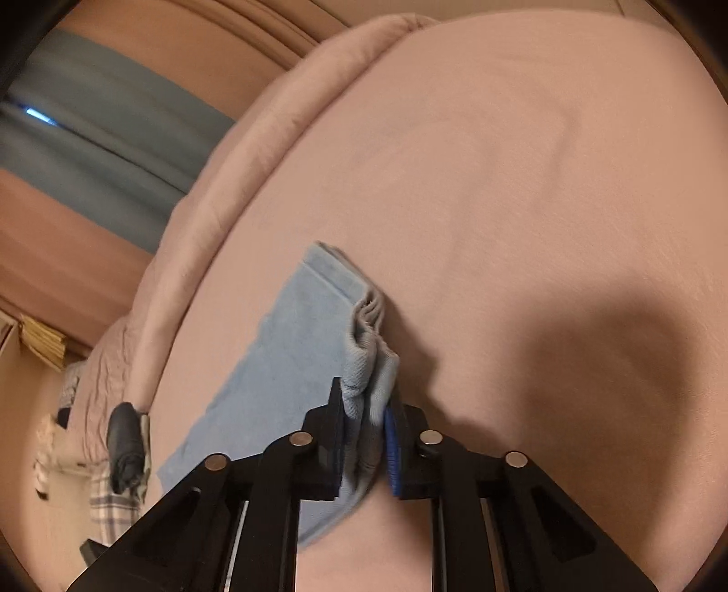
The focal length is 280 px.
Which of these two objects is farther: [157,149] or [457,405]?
[157,149]

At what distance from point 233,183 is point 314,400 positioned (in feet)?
1.252

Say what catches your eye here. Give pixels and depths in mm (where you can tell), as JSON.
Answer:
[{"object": "jeans", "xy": [369, 360], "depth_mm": 108}, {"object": "leg", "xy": [291, 346]}]

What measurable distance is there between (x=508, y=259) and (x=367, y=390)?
91mm

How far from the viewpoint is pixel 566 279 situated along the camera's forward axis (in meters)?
0.100

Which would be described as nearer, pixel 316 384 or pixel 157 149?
pixel 316 384

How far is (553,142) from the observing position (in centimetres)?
11.8

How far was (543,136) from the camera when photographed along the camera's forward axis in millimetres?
124

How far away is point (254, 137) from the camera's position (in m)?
0.357

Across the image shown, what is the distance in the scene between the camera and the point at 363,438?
0.113 m

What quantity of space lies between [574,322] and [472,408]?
0.059 m

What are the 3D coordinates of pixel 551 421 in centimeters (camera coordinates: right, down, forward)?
(7.5, 4.3, 8.7)

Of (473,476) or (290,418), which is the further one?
(290,418)

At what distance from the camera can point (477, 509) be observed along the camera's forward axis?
0.053m

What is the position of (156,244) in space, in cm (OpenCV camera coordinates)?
(-97.3, -32.0, 104.1)

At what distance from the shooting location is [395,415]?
0.320 feet

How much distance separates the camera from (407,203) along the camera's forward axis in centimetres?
18.0

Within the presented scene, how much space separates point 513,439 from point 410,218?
0.464ft
